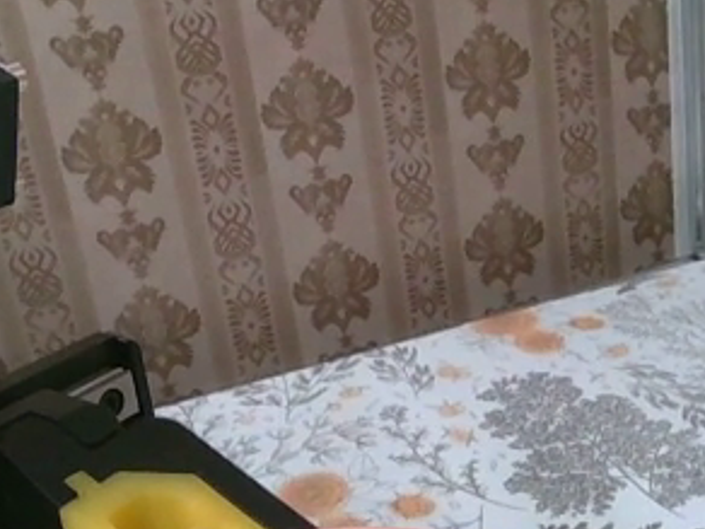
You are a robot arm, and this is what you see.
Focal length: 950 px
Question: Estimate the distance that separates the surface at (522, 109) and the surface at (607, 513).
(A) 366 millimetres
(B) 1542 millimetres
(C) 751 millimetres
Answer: A

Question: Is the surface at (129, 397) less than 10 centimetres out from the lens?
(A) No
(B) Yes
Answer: A

